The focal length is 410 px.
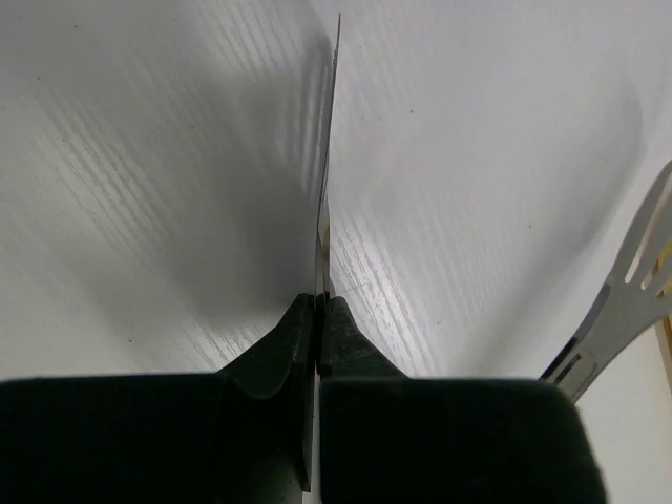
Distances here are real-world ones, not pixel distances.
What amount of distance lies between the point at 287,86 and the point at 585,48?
105mm

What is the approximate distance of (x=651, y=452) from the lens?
0.226m

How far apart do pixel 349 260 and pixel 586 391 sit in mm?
143

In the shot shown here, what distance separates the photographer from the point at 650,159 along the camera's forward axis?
16.3 cm

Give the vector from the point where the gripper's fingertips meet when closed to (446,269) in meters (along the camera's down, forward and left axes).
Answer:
(-0.012, 0.009, -0.047)

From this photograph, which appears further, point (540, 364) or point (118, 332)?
point (540, 364)

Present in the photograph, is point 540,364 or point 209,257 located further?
point 540,364

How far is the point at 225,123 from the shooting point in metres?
0.124

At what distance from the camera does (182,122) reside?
12.1cm

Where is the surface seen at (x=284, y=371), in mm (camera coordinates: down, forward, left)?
(22, 81, 11)

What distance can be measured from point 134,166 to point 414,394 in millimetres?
118

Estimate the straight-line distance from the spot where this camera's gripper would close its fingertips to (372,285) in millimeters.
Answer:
20

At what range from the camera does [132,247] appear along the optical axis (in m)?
0.130

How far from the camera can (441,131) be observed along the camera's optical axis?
0.140 m

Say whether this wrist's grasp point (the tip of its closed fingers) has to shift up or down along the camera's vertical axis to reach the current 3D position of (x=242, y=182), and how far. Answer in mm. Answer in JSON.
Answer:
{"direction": "up", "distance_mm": 40}

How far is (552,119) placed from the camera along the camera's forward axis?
148mm

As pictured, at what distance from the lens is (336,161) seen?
0.443 feet

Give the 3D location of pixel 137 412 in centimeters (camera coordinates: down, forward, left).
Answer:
(1.2, 3.2, 1.6)

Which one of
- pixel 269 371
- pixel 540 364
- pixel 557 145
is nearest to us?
pixel 269 371

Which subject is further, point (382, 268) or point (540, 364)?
point (540, 364)

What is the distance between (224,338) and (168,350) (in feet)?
0.063

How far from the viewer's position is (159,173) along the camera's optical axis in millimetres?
124

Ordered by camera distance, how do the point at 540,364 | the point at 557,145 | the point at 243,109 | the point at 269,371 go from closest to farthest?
the point at 269,371 < the point at 243,109 < the point at 557,145 < the point at 540,364

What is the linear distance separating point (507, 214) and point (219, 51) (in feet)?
0.375

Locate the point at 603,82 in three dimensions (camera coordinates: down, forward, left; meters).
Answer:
(-0.064, 0.147, -0.096)

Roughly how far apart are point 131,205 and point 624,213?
18.7 cm

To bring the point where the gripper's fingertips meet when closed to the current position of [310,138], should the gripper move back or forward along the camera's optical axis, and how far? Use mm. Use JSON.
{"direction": "back", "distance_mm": 19}
